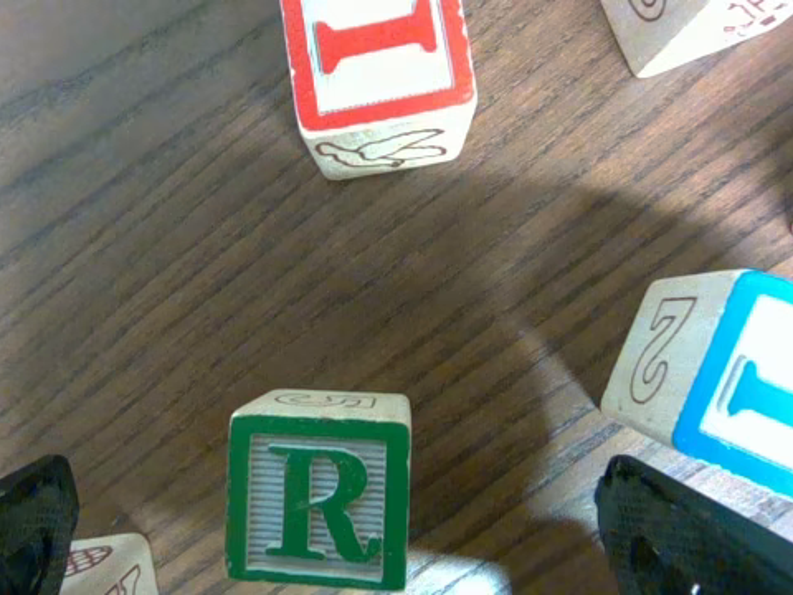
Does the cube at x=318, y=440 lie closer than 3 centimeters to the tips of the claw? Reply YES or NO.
YES
